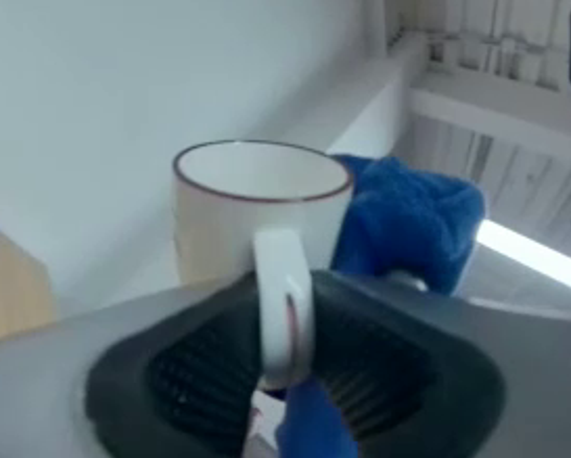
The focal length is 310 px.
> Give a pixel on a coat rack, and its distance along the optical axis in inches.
coat rack not found
> Give a pixel on the white dark-rimmed mug, and its distance along the optical axis in inches.
(254, 205), 4.2 inches
> Tell me how far into the scene the spot at pixel (11, 226) sits, measured from the camera.
30.3 inches
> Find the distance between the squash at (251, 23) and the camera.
squash not visible
